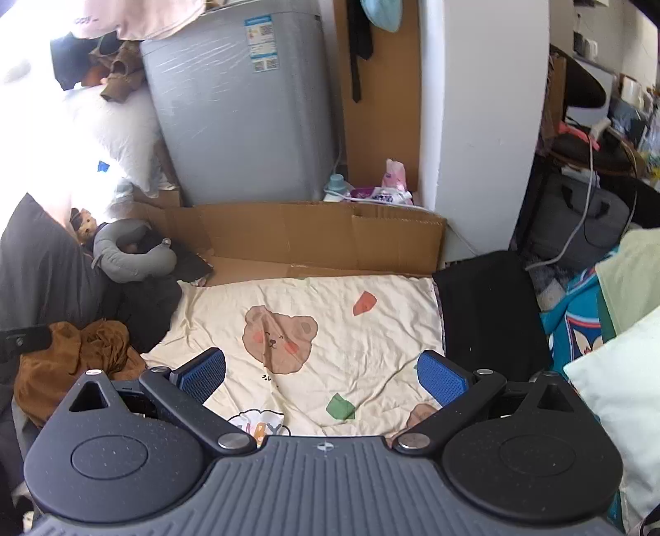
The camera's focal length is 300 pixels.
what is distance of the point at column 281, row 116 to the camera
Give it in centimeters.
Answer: 69.6
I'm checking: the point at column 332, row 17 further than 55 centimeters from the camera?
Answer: yes
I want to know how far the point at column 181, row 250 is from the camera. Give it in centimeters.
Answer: 99.4
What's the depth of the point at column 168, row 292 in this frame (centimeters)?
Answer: 81.2
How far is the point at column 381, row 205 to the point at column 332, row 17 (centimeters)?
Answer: 69.5
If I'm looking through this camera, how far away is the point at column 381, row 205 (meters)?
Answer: 0.786
